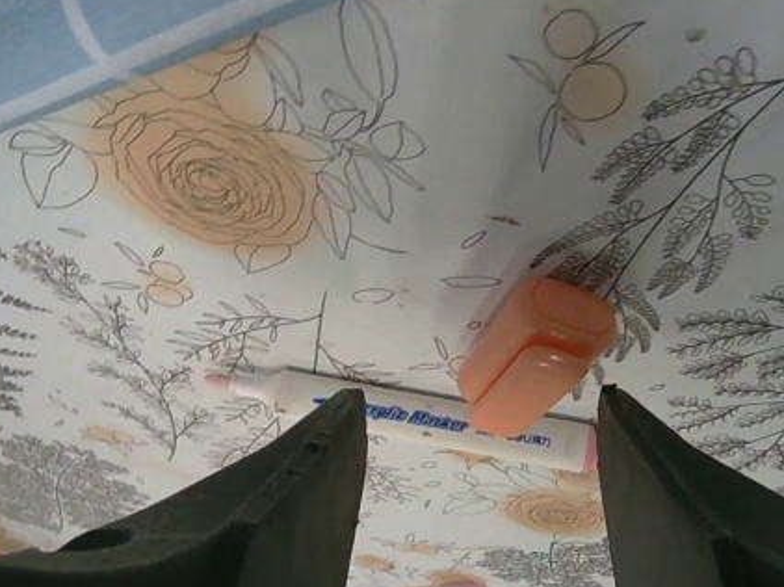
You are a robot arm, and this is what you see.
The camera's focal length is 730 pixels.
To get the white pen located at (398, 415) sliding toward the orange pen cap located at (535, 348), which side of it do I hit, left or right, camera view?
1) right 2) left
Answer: 2) left
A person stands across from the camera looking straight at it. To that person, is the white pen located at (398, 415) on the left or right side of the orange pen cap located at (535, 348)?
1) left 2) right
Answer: 2) right
